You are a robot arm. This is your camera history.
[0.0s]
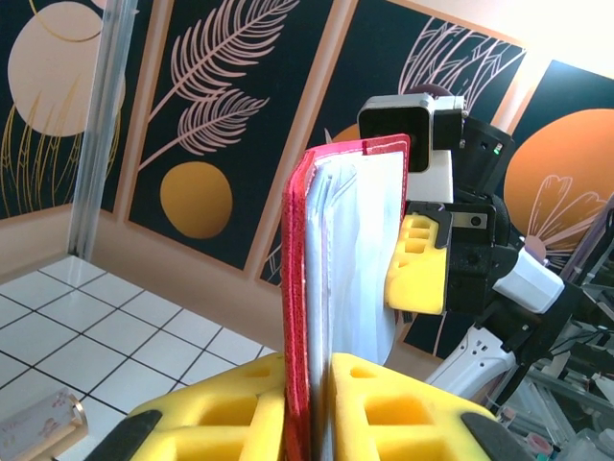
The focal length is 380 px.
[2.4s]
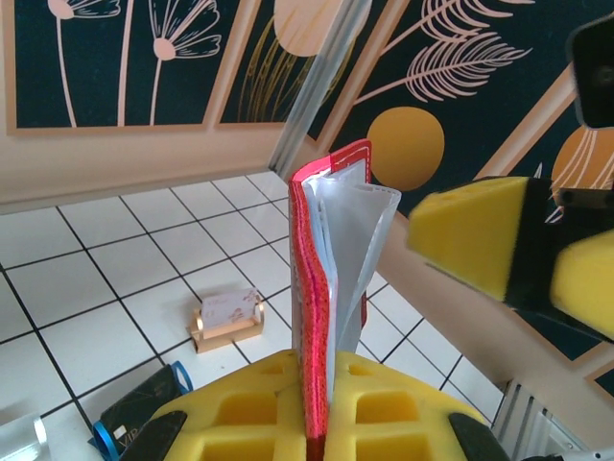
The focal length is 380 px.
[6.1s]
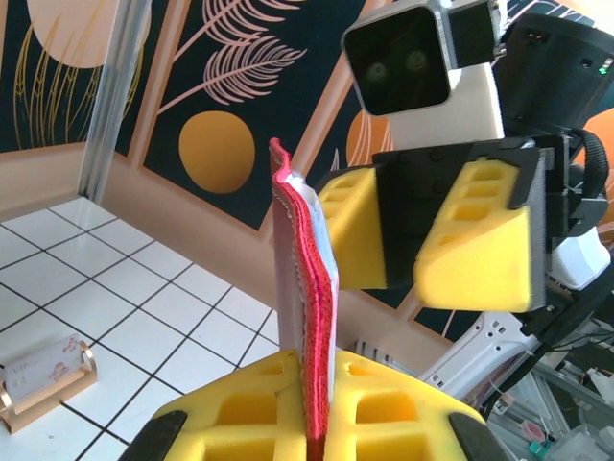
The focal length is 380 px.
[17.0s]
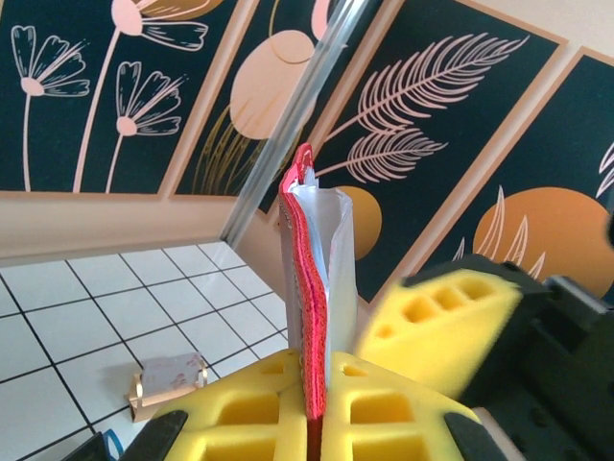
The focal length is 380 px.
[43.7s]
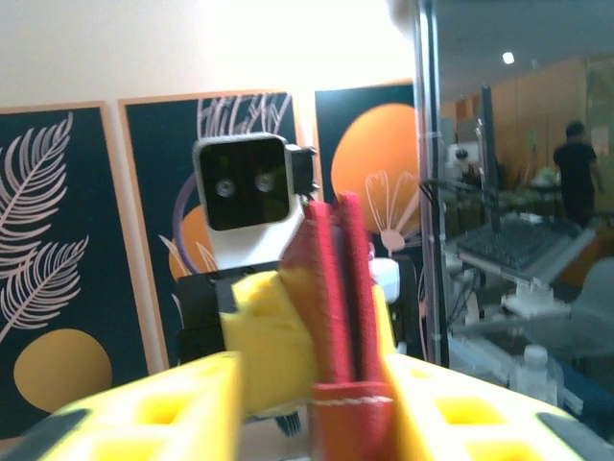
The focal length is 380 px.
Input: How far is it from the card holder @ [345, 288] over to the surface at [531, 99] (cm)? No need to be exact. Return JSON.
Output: {"value_cm": 428}
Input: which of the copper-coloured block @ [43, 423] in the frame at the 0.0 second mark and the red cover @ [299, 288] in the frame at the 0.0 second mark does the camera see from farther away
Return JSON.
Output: {"value": "copper-coloured block"}
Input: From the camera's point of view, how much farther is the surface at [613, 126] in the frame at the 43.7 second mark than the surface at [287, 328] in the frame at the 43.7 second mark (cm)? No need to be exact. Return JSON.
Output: {"value_cm": 335}
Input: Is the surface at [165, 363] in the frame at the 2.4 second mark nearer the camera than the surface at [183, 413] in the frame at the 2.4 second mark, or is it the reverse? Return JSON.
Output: {"value": "surface at [183, 413] in the frame at the 2.4 second mark"}
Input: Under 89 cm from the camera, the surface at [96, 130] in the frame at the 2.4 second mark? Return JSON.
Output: {"value": true}
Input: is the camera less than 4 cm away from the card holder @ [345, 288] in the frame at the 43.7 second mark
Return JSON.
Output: {"value": false}
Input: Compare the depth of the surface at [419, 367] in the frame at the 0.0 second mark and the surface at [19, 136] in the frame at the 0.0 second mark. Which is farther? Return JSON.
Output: {"value": "surface at [419, 367] in the frame at the 0.0 second mark"}
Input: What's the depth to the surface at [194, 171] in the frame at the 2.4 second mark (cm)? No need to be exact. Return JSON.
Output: {"value_cm": 82}
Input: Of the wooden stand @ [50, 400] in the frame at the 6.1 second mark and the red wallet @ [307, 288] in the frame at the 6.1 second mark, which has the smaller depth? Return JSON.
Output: {"value": "red wallet"}
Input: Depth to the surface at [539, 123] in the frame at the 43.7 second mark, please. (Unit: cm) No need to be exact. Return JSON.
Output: {"value_cm": 357}
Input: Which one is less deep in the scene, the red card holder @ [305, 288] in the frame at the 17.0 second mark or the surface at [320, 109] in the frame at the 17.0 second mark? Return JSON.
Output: {"value": "red card holder @ [305, 288] in the frame at the 17.0 second mark"}
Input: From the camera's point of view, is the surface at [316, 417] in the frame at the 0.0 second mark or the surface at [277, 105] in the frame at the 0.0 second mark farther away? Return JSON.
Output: {"value": "surface at [277, 105] in the frame at the 0.0 second mark"}
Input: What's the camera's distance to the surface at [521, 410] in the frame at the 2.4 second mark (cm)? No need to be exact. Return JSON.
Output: {"value_cm": 71}
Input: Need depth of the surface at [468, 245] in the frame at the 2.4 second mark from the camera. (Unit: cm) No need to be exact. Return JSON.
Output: {"value_cm": 16}
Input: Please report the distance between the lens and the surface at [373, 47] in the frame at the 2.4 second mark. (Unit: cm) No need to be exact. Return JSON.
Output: {"value_cm": 79}
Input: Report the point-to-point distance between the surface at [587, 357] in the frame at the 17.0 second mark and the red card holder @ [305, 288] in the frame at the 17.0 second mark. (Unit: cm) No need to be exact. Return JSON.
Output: {"value_cm": 12}
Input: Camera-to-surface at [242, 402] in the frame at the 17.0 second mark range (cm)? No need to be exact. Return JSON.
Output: {"value_cm": 7}
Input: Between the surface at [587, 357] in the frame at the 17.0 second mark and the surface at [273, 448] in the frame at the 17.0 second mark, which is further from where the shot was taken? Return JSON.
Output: {"value": "surface at [587, 357] in the frame at the 17.0 second mark"}
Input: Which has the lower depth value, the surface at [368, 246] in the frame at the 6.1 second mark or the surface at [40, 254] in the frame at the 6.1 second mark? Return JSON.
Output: {"value": "surface at [368, 246] in the frame at the 6.1 second mark"}
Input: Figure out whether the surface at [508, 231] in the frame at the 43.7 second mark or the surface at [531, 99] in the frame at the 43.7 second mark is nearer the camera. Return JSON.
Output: {"value": "surface at [508, 231] in the frame at the 43.7 second mark"}
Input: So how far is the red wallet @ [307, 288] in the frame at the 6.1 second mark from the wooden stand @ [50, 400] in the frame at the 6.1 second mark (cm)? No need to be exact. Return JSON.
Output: {"value_cm": 53}
